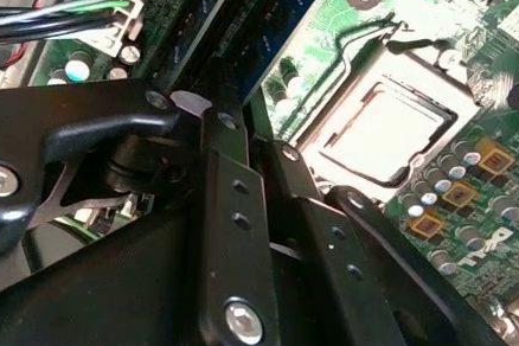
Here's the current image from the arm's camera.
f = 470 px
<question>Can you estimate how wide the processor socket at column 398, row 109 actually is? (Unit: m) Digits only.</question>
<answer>0.05</answer>
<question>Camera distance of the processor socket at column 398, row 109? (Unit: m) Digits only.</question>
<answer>0.16</answer>
